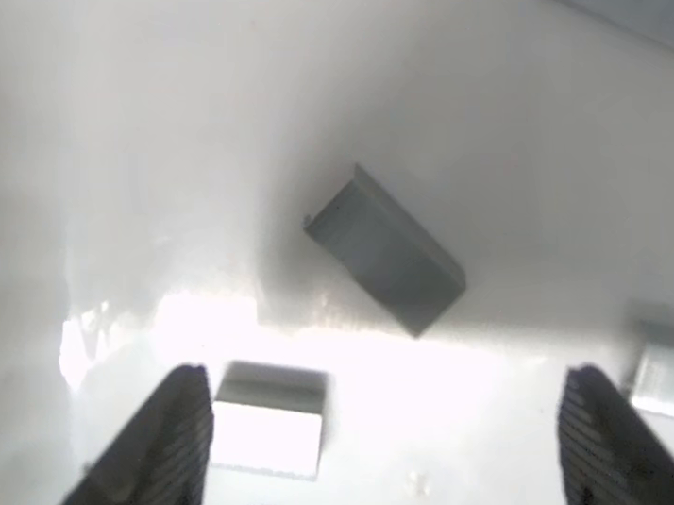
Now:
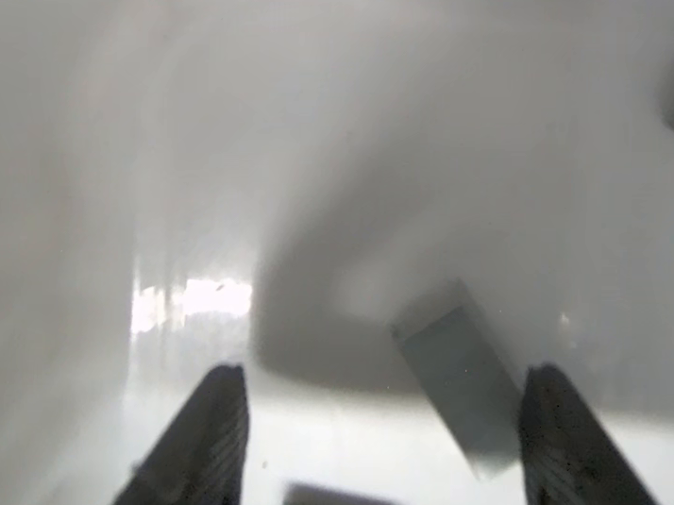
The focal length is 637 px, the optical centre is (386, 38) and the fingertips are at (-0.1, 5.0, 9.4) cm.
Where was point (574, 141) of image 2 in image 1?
[455, 13]
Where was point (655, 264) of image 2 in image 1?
[537, 126]
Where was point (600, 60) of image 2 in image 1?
out of view
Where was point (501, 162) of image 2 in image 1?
[393, 40]
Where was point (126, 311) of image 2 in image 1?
[65, 208]
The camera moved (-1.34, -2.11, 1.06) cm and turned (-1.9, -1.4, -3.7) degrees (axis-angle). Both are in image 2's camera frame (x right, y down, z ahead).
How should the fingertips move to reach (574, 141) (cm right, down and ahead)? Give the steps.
Match in image 1: (455, 13)
Lens distortion: small
Corrected for the turn = (455, 13) rotated by (1.9, 1.4, 3.7) degrees = (473, -3)
Parallax in y = -3 − 141 = -144 px
Pixels from centre = -3 − 38 = -41 px
Depth = (focal length × move down − pixels from centre × move ahead) / parallax = (637 × (-2.11) − (-41) × 1.06) / (-144) = (-1344.07 − (-43.46)) / (-144) = -1300.61 / (-144) = 9.0 cm
Right of the camera = (x − centre x) × depth / focal length = (574 − 386) × 9.0 / 637 = 2.7 cm
Down from the camera = (y − centre y) × depth / focal length = (141 − 38) × 9.0 / 637 = 1.5 cm
From the fingertips = (right, down, depth) − fingertips = (2.7, 1.5, 9.0) − (-0.1, 5.0, 9.4) = (2.8, -3.5, -0.4) cm
Between the fingers? no
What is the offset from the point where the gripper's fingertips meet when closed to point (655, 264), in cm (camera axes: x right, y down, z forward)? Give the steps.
Match in image 1: (537, 126)
Lens distortion: small
Corrected for the turn = (537, 126) rotated by (1.9, 1.4, 3.7) degrees = (548, 115)
Parallax in y = 115 − 264 = -149 px
Pixels from centre = 115 − 38 = 77 px
Depth = (focal length × move down − pixels from centre × move ahead) / parallax = (637 × (-2.11) − 77 × 1.06) / (-149) = (-1344.07 − 81.62) / (-149) = -1425.69 / (-149) = 9.6 cm
Right of the camera ≈ 4.0 cm
Down from the camera ≈ 3.2 cm
From the fingertips = (right, down, depth) − fingertips = (4.0, 3.2, 9.6) − (-0.1, 5.0, 9.4) = (4.1, -1.8, 0.2) cm
Between the fingers? maybe
